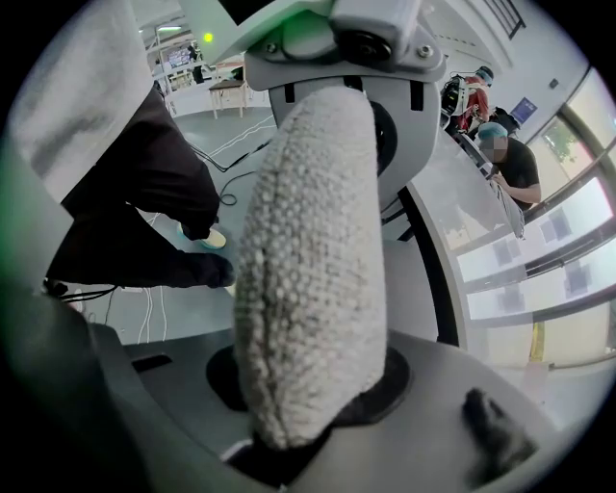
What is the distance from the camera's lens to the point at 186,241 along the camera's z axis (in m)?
0.784

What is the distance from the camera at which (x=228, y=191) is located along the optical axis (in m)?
0.972

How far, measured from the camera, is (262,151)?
1.176 metres

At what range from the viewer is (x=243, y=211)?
0.943 metres

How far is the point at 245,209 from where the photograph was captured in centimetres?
94.9

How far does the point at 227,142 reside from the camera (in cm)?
117.1

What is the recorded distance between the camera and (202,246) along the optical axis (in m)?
0.791

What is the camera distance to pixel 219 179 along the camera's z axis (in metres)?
1.001
